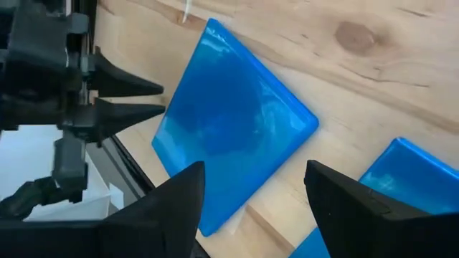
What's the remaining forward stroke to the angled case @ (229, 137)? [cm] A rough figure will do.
10

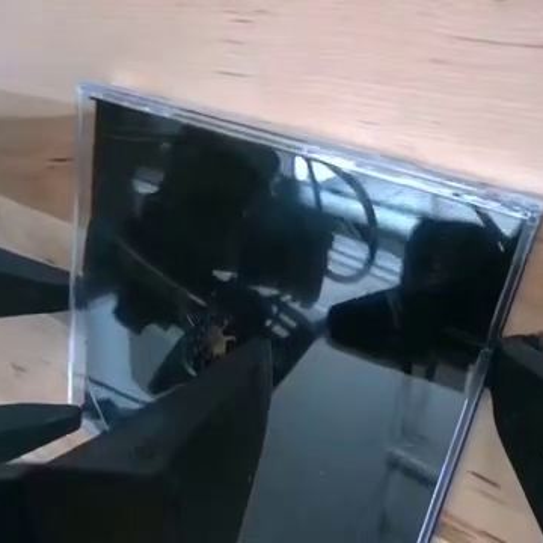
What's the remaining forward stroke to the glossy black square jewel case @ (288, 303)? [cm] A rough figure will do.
2

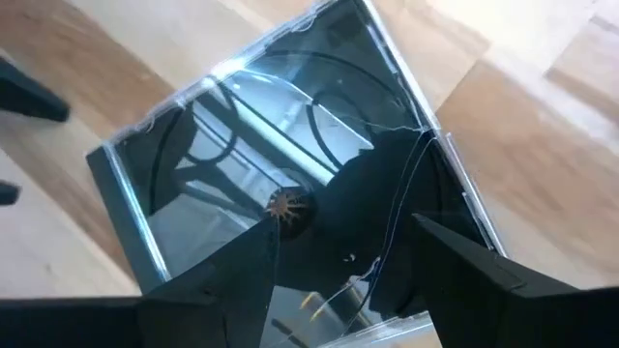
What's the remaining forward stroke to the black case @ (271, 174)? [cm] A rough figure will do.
3

